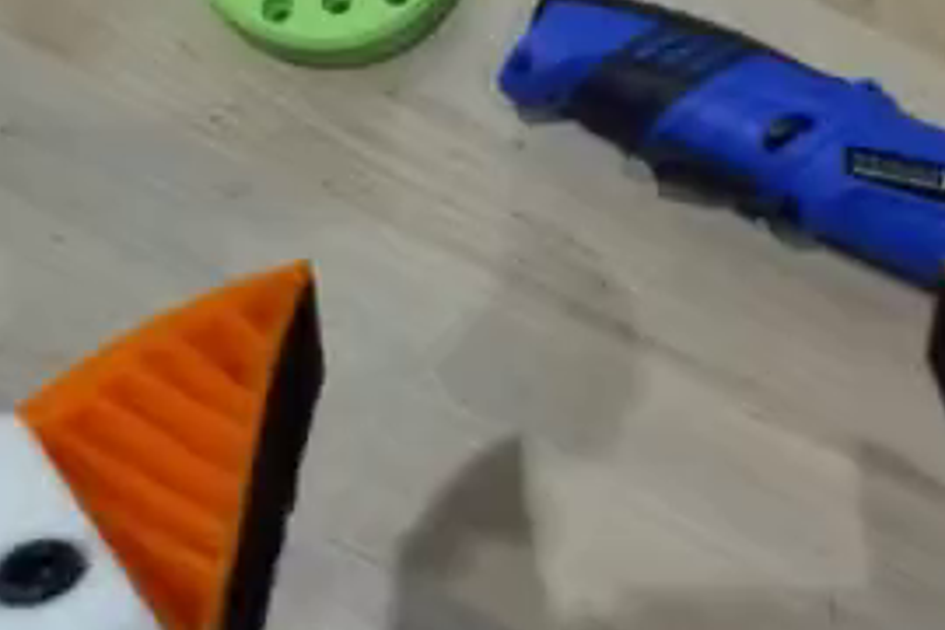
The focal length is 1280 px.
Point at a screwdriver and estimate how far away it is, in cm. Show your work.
Location: (813, 173)
Edges: (826, 246), (884, 92)
Apparent span = sqrt((884 - 826)^2 + (246 - 92)^2) = 165 px
Real span: about 5.1 cm
Distance from the camera = focal length * real span / apparent span = 1280 * 5.1 / 165 = 39.6 cm
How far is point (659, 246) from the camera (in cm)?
41.8
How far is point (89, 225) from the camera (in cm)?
40.9
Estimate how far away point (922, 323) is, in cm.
41.4
